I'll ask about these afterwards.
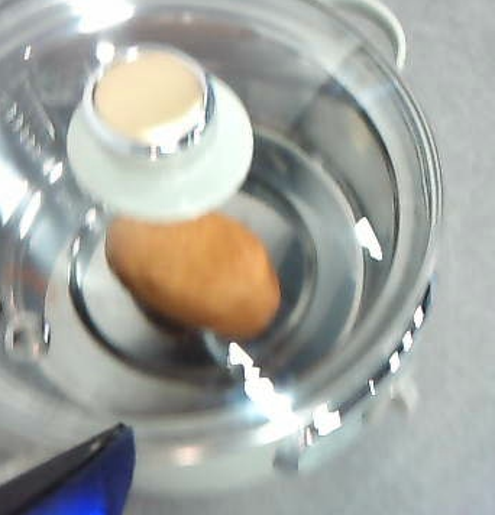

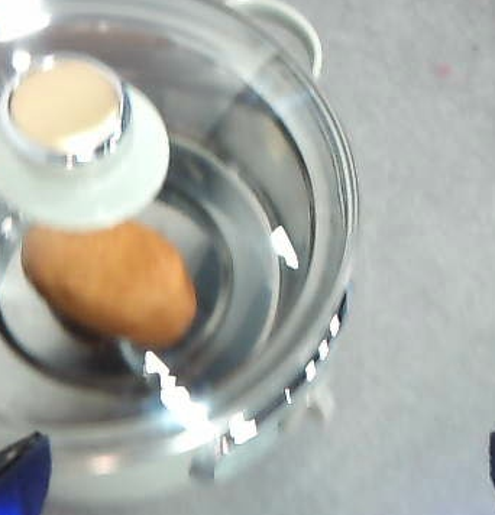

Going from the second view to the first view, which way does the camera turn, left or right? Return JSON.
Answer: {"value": "left"}
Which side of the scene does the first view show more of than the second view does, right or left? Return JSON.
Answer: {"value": "left"}
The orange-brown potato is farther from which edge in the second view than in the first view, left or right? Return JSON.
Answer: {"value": "right"}
